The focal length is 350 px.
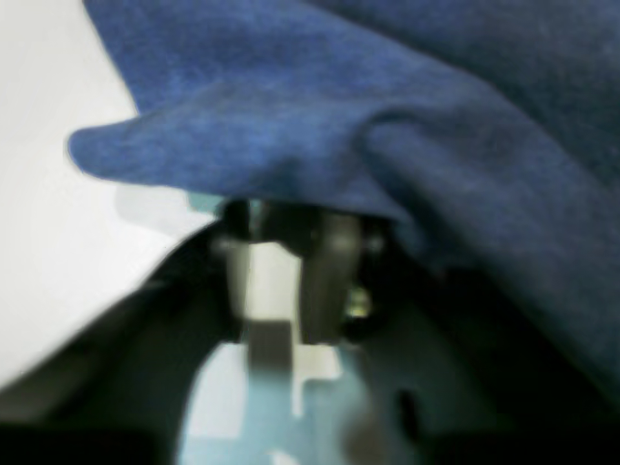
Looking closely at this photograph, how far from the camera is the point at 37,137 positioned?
136 millimetres

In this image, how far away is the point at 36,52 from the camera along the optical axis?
5.39 inches

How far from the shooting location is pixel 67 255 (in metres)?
0.134

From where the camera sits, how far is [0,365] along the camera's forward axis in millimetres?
133

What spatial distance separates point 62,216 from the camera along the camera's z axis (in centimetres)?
13.5

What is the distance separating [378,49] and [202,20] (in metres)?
0.058

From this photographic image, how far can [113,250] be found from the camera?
0.133 m

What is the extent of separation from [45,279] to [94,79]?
3.22 inches

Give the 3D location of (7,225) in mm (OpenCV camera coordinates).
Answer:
(-122, -3, 136)

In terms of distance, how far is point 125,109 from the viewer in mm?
133

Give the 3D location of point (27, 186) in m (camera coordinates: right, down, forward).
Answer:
(-0.113, -0.018, 0.136)

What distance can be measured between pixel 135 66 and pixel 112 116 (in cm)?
2.6

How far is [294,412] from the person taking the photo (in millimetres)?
124

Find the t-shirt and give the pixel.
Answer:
[457, 128]
